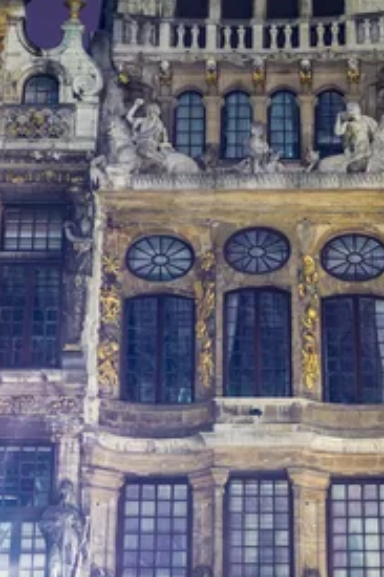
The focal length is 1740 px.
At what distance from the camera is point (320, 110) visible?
33.9 metres

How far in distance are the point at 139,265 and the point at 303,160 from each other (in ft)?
12.3

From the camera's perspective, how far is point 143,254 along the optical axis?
1290 inches

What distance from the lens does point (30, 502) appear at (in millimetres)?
30951

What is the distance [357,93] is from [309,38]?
1497 millimetres

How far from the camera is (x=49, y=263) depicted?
107 ft

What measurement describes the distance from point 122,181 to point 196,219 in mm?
1553

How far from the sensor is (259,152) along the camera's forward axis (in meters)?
32.7

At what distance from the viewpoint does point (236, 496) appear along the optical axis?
31027mm

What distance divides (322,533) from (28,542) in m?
5.12

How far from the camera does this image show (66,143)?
108ft

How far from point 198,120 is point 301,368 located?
18.7 feet

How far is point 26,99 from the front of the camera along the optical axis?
111 feet

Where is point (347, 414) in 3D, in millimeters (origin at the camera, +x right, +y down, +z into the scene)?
(2793, 2261, 31393)

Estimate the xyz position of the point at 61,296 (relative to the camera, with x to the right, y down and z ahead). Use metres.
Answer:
(-2.39, 0.15, 32.22)

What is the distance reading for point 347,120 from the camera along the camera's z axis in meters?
32.8

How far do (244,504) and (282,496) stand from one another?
683 millimetres

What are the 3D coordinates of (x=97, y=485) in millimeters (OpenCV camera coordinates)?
(-1655, 3460, 30966)
